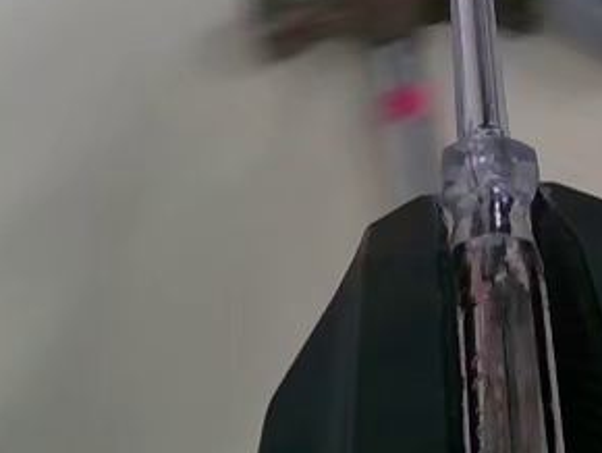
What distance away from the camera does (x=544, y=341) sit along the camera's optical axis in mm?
78

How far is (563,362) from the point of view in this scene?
7.4cm

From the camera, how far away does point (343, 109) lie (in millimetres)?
191

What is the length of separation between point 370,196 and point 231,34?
0.06m

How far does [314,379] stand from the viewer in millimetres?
70

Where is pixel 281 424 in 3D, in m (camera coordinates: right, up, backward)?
(-0.001, -0.016, -0.067)

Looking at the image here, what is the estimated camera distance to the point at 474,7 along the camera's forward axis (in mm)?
108

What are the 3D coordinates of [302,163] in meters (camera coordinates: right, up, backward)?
(0.001, 0.015, -0.189)

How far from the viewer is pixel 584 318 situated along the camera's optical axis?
71 millimetres

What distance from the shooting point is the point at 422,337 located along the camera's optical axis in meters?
0.07

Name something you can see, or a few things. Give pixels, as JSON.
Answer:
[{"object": "clear-handled screwdriver", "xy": [472, 55]}]

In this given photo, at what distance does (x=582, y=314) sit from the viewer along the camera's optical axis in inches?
2.83
